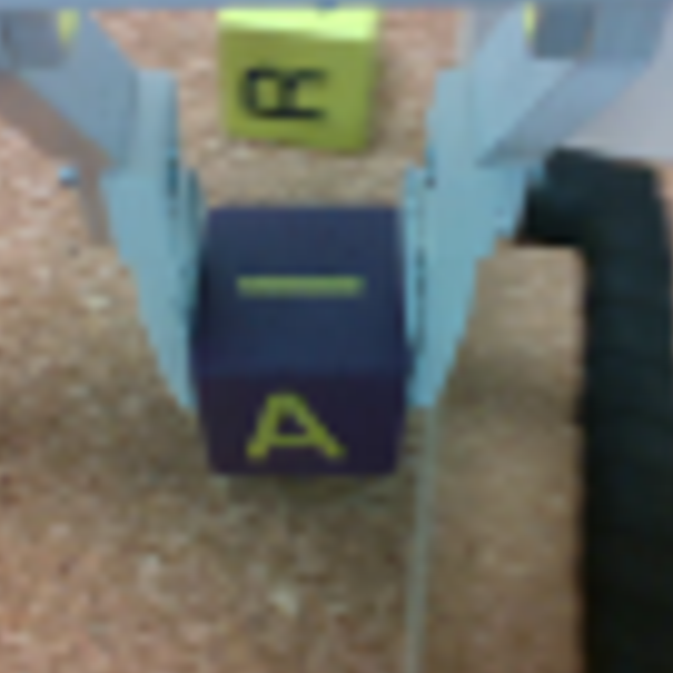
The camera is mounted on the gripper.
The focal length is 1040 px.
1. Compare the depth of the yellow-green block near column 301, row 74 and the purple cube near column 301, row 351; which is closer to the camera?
The purple cube
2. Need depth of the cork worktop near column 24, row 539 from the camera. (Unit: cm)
~19.4 centimetres
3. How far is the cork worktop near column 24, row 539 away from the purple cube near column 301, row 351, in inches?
~2.6 inches
